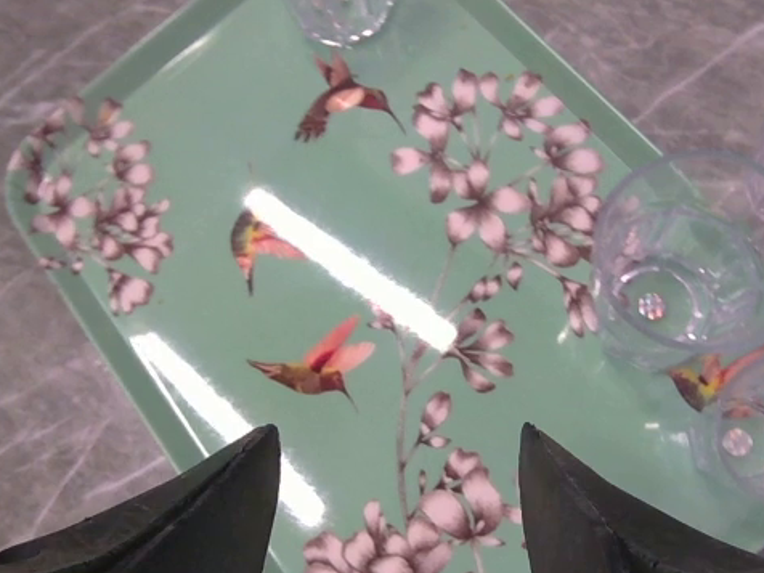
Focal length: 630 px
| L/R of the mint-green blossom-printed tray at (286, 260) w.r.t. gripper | Left. |
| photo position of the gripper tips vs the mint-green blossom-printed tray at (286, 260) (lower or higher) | Lower. |
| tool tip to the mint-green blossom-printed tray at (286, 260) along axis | 7.9 in. |
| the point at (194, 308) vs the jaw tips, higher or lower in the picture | Higher. |
